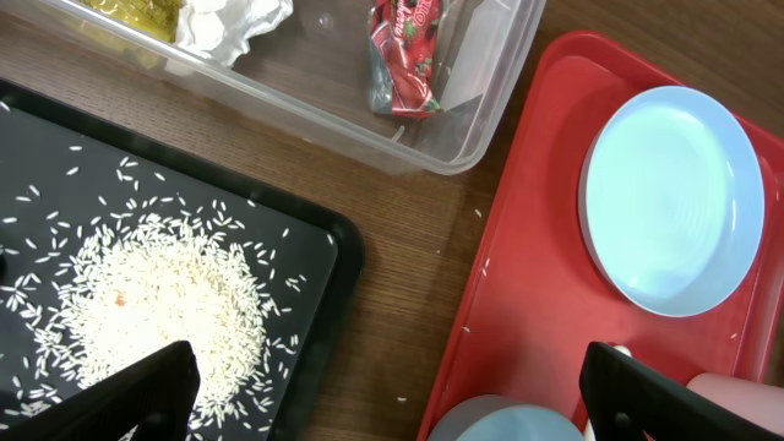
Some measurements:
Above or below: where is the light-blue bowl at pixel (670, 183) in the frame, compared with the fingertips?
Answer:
Above
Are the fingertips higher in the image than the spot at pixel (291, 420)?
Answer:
Yes
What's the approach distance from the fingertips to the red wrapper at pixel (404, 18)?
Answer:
Roughly 21 centimeters
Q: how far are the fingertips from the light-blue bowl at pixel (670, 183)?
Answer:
Roughly 35 centimeters
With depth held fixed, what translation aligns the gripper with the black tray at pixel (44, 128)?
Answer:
Left by 19 centimeters, up by 2 centimeters
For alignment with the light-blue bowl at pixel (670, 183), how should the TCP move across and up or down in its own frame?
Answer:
Right by 24 centimeters, down by 5 centimeters
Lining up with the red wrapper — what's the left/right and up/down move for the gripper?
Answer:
Right by 1 centimeter, up by 8 centimeters
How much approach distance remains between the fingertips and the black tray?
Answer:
Roughly 15 centimeters
